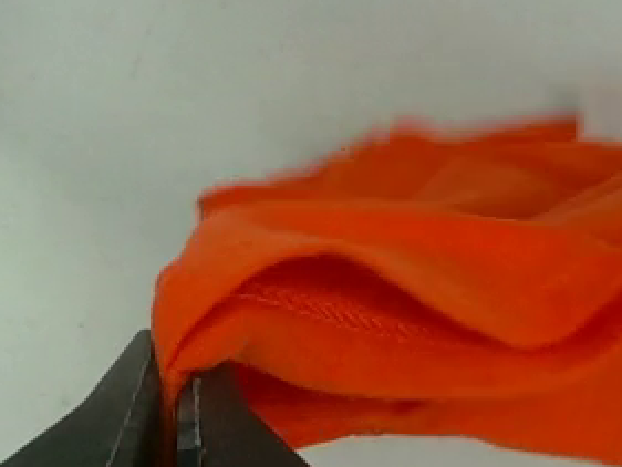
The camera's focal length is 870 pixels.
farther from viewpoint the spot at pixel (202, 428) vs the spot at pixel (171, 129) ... the spot at pixel (171, 129)
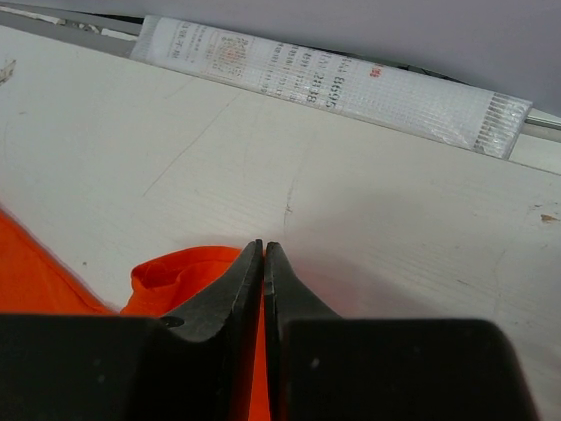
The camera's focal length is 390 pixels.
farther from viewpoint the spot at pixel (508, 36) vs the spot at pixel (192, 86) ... the spot at pixel (192, 86)
